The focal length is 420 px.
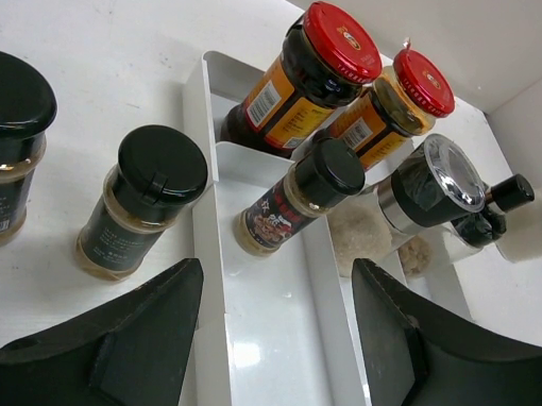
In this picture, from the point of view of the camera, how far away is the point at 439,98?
325mm

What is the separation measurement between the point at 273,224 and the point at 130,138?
0.421ft

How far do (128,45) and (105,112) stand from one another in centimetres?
8.1

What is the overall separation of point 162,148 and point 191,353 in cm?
13.6

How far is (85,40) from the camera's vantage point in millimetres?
336

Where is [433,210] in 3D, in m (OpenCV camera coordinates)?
(0.109, 0.005, 0.274)

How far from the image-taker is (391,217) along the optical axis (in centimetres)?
30.0

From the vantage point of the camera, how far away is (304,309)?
1.048 ft

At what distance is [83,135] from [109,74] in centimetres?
6.7

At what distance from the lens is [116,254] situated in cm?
22.4

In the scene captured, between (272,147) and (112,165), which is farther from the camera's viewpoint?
(272,147)

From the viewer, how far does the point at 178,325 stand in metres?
0.121

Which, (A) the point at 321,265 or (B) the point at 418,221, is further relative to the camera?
(A) the point at 321,265

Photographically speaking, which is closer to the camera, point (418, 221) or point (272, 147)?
point (418, 221)

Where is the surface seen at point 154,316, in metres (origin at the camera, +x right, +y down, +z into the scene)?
(-0.029, 0.028, 0.102)

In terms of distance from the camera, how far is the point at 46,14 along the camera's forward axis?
328mm

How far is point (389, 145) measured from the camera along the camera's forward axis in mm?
357

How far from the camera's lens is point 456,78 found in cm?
77.7

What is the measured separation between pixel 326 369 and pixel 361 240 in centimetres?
10.1

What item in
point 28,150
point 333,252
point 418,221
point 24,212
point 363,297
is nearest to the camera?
point 363,297

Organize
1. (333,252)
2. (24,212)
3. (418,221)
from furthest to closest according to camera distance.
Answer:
1. (333,252)
2. (418,221)
3. (24,212)

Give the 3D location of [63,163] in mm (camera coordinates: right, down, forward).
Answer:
(-134, -26, 274)

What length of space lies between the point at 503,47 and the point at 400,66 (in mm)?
532
